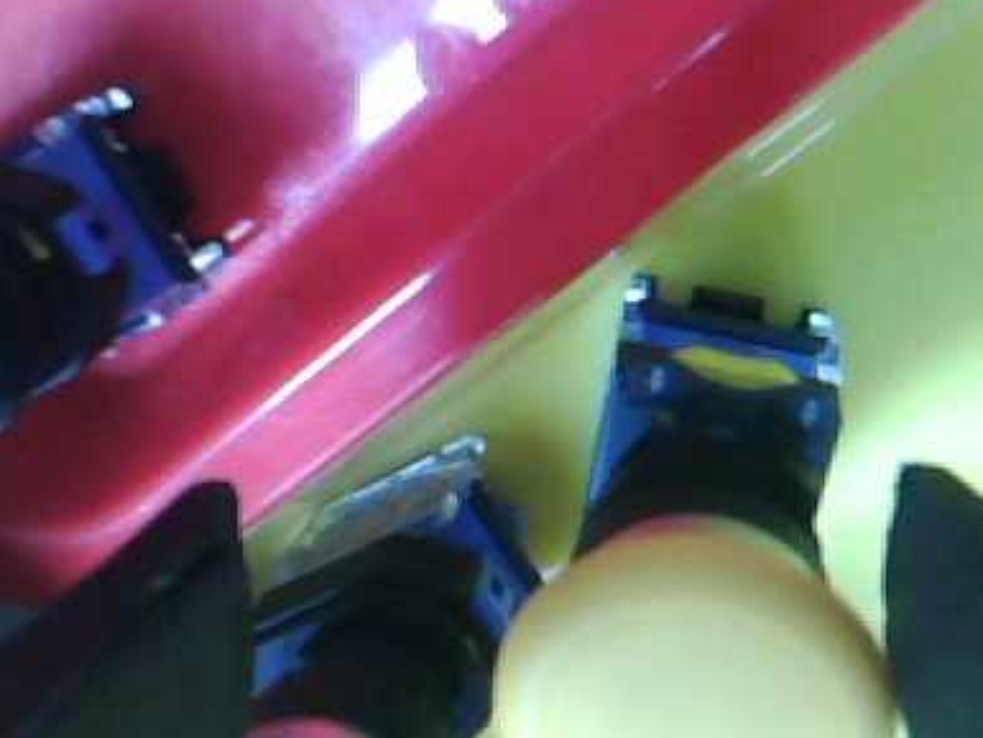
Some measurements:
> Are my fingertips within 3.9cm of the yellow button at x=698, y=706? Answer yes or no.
Yes.
